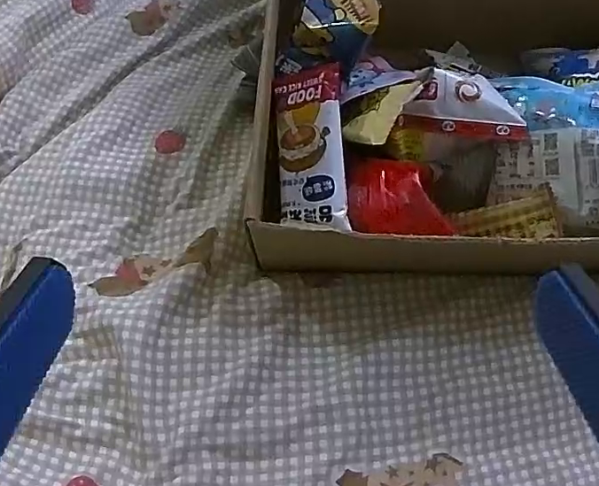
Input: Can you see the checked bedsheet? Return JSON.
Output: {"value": true}
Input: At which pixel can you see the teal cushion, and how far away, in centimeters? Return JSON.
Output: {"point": null, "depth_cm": null}
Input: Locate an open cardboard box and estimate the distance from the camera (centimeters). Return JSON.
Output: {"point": [477, 250], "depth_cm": 26.3}
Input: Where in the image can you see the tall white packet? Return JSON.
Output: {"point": [311, 151]}
